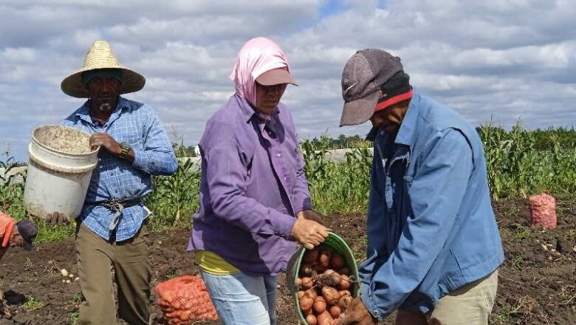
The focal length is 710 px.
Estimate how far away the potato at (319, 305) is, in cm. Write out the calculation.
Edges: (318, 295), (318, 314)
Real span ≈ 7.7 cm
Span in pixels = 314 - 295 = 19 px
Distance from the camera = focal length · real span / span in pixels = 710 · 7.7 / 19 = 287.7 cm
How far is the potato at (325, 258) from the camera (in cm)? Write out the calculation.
Edges: (325, 248), (323, 267)
Real span ≈ 8.5 cm
Span in pixels = √((325 - 323)² + (267 - 248)²) = 19 px
Distance from the camera = focal length · real span / span in pixels = 710 · 8.5 / 19 = 317.6 cm
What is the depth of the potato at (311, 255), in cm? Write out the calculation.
Edges: (303, 255), (318, 255)
Real span ≈ 6.6 cm
Span in pixels = 318 - 303 = 15 px
Distance from the camera = focal length · real span / span in pixels = 710 · 6.6 / 15 = 312.4 cm
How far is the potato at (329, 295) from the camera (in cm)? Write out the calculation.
Edges: (330, 286), (330, 304)
Real span ≈ 7.5 cm
Span in pixels = 304 - 286 = 18 px
Distance from the camera = focal length · real span / span in pixels = 710 · 7.5 / 18 = 295.8 cm
